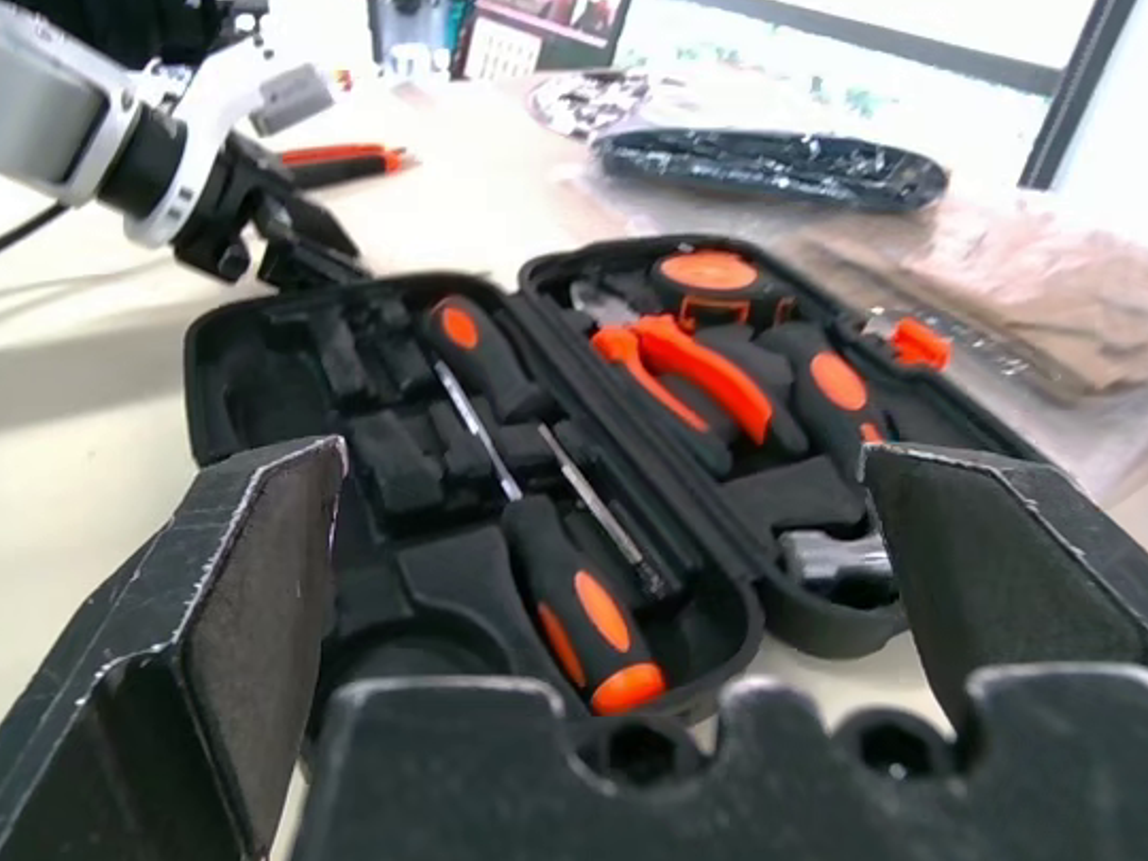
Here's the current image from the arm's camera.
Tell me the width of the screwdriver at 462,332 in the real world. Approximately 2.6 cm.
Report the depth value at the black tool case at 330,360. Approximately 33.9 cm.
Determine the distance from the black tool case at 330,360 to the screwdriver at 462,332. Approximately 5.5 cm.
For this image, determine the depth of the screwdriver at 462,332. Approximately 35.3 cm.
